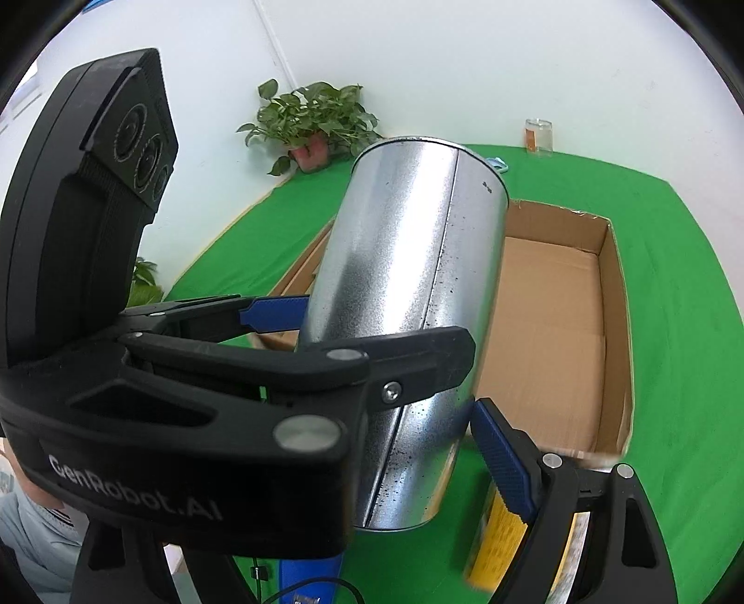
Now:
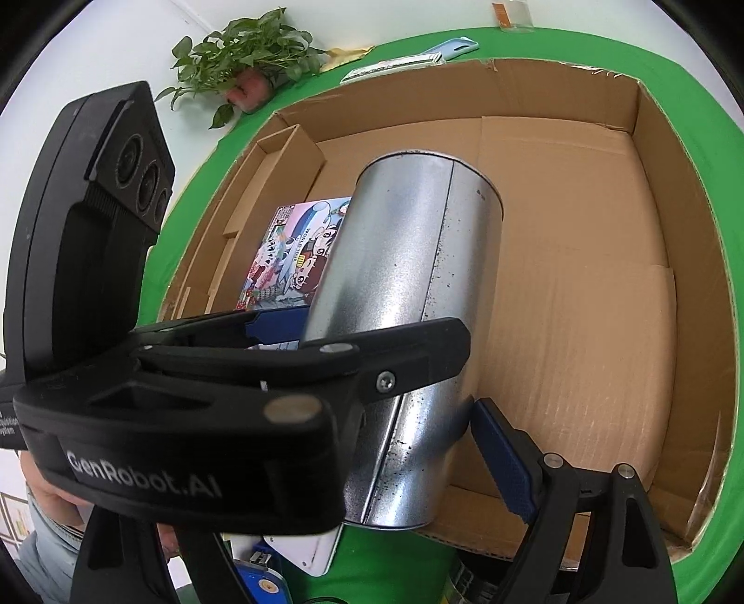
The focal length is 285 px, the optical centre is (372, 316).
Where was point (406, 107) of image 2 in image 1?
hidden
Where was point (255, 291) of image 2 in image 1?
hidden
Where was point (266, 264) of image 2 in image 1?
hidden
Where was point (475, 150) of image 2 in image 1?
hidden
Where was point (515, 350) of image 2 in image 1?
[515, 378]
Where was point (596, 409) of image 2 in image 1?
[561, 411]
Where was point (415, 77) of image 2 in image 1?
hidden
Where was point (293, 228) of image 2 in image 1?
hidden
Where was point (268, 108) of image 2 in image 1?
[323, 173]
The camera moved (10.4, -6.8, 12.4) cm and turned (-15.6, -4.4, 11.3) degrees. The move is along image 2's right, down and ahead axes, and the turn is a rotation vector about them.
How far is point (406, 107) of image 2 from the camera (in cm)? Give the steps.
In image 1: hidden, so can't triangulate
Depth by eye ~ 28.2 cm
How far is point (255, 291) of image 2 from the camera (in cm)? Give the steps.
In image 1: hidden, so can't triangulate
Depth by eye ~ 26.2 cm
